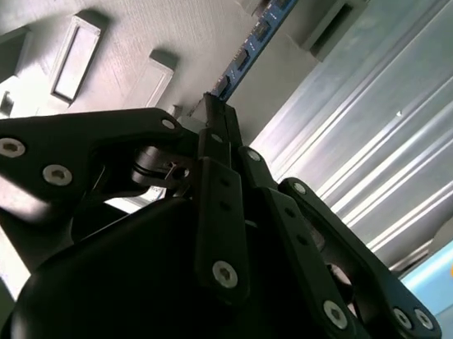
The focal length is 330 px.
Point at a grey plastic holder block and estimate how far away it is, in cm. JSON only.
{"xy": [87, 27], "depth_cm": 18.2}
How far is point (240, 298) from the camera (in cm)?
6.4
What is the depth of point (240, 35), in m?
0.191
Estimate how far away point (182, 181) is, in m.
0.114
